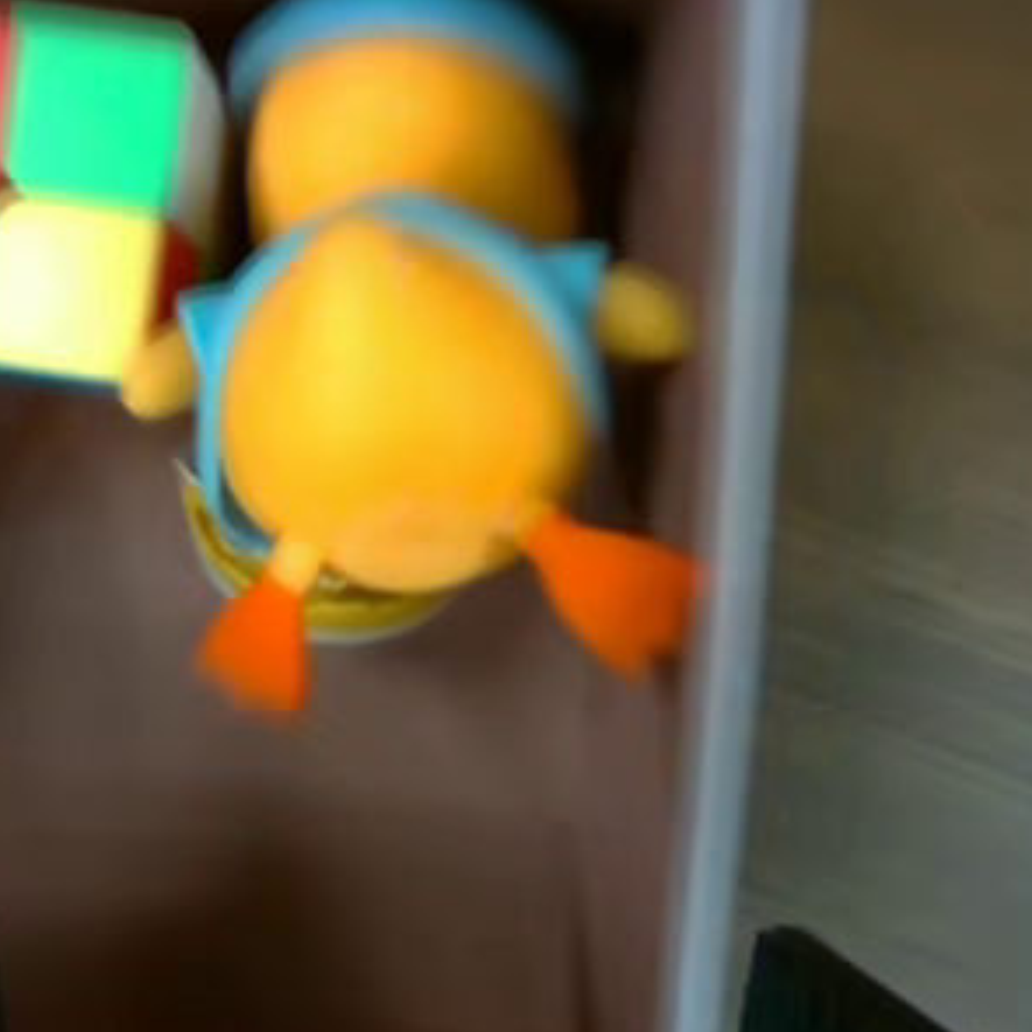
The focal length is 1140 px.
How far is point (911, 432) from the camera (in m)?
0.21
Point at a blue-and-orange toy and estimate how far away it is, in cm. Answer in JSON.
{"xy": [390, 369], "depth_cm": 12.7}
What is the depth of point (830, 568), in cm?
21.1
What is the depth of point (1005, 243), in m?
0.20
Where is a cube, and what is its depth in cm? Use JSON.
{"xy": [19, 194], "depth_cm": 16.0}
